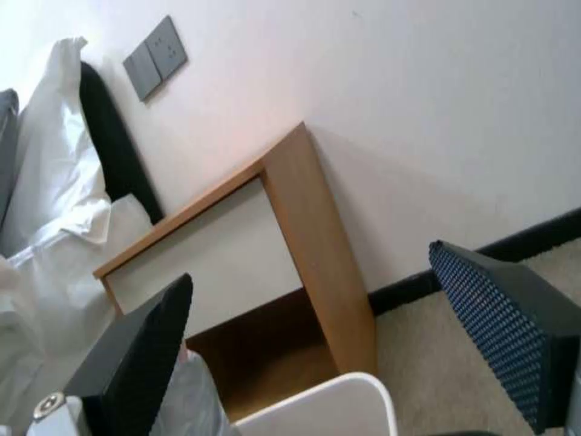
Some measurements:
1. I want to know how far pixel x=134, y=196 is from the camera.
(a) 83.6 centimetres (b) 42.7 centimetres
a
2. From where this photo was taken, how far away is pixel x=86, y=256?
(a) 88.7 centimetres (b) 44.5 centimetres (c) 31.5 centimetres (d) 62.8 centimetres
d
3. Guess how far pixel x=60, y=372 is from the lens.
(a) 147.7 centimetres (b) 87.6 centimetres (c) 51.9 centimetres (d) 249.3 centimetres
c
